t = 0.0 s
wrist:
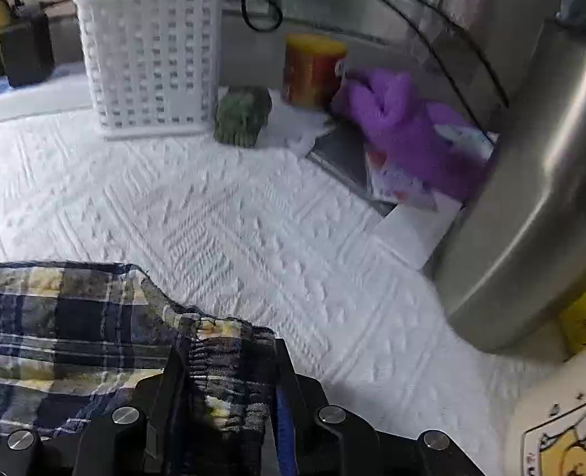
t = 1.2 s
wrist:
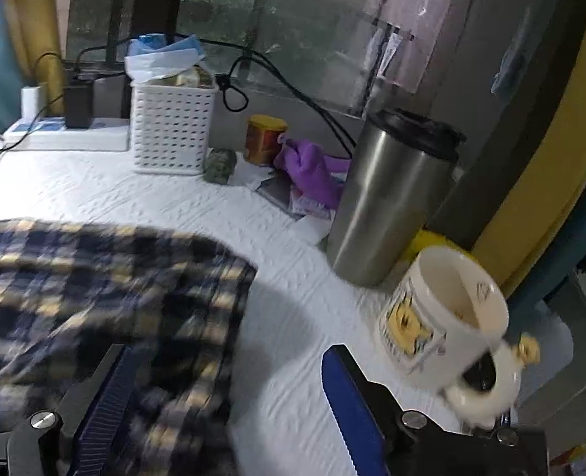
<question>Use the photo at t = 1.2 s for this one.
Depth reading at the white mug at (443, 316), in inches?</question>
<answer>Roughly 8.5 inches.</answer>
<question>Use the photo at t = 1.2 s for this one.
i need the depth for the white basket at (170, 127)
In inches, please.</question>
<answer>The camera is 14.1 inches from the white basket at (170, 127).</answer>
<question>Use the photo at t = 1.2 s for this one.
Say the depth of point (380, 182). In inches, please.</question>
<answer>It's about 10.8 inches away.</answer>
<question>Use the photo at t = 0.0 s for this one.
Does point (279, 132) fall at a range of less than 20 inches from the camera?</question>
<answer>yes</answer>
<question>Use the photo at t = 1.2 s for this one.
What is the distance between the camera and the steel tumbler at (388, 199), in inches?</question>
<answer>I'd estimate 11.0 inches.</answer>
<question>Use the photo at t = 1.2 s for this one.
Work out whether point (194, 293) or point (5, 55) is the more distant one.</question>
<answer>It would be point (5, 55).</answer>
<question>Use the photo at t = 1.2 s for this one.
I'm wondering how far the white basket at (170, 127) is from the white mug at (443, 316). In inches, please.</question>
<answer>I'd say 12.9 inches.</answer>
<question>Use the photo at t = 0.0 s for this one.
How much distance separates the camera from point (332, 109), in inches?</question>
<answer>Around 10.9 inches.</answer>
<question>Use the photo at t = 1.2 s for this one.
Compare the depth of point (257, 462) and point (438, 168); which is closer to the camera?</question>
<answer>That's point (257, 462).</answer>
